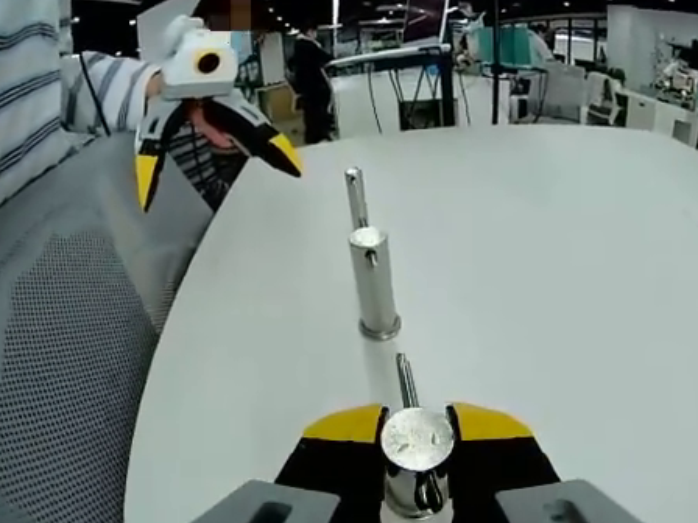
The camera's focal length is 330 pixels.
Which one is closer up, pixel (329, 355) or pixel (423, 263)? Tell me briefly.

It looks like pixel (329, 355) is nearer.

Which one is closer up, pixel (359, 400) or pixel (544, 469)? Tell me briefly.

It looks like pixel (544, 469) is nearer.

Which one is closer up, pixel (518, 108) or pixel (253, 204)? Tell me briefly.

It looks like pixel (253, 204) is nearer.

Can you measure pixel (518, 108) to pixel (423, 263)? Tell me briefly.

2.363 m or so.

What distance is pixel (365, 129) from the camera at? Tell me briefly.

It's 2.110 m away.

